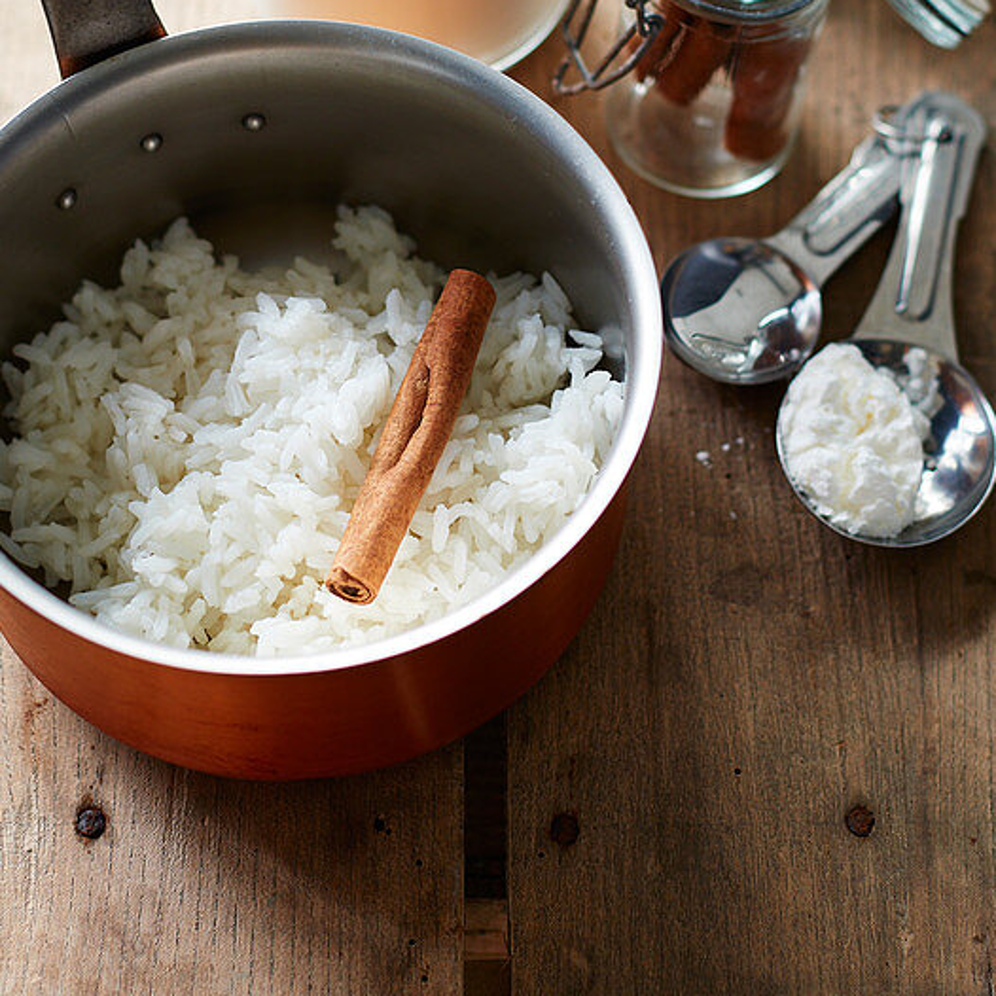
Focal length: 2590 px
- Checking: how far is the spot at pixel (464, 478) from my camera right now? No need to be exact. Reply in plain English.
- It's 498 millimetres away.
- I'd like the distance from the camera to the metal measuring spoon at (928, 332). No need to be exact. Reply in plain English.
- Depth: 541 millimetres.
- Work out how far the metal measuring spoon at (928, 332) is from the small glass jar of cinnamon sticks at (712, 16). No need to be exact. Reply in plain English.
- Estimated: 81 millimetres.
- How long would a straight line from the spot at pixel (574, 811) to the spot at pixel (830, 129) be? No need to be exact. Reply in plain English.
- I'd say 166 millimetres.
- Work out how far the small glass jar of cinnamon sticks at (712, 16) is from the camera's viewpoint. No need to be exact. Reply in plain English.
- Roughly 522 millimetres.
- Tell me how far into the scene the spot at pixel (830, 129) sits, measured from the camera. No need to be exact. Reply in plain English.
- It's about 571 millimetres away.
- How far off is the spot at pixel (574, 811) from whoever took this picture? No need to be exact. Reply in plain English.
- 496 millimetres.
